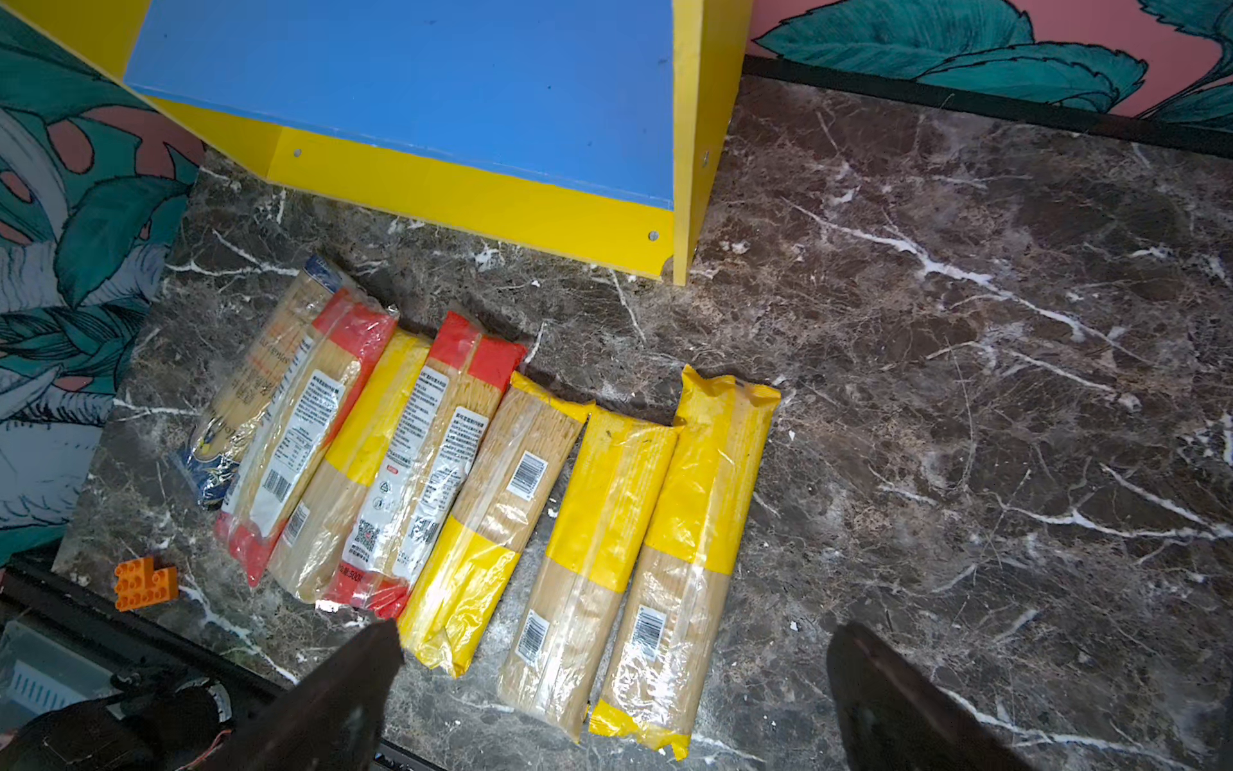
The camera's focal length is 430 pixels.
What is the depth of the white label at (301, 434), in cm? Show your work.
True size ≈ 15.9 cm
Endpoints: (255, 524), (331, 378)
Size in the image = √((331 - 255)² + (524 - 378)²) = 165 px
Depth = focal length × true size / size in the image = 430 × 15.9 / 165 = 41.4 cm
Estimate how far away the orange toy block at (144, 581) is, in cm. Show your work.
True size ≈ 4.8 cm
Endpoints: (139, 558), (149, 605)
Size in the image = √((149 - 139)² + (605 - 558)²) = 48 px
Depth = focal length × true size / size in the image = 430 × 4.8 / 48 = 43.0 cm
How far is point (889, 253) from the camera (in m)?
0.41
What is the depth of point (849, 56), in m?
0.44
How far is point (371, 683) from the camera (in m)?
0.08
